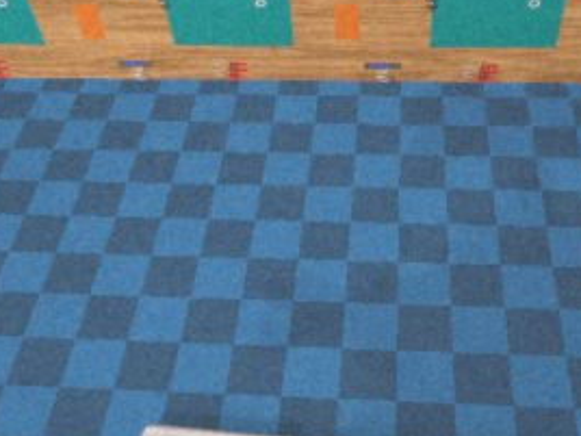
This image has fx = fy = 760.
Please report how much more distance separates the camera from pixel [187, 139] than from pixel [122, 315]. ~5.7 cm
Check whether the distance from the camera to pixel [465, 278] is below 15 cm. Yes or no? No
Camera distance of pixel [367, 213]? ~29.6 cm
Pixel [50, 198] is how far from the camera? ~31.6 cm
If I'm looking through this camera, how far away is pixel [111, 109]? ~35.0 cm
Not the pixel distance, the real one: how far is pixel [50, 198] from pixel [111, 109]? ~5.6 cm
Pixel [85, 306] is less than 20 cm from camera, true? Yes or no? No
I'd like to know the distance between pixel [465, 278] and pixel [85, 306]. ~13.8 cm
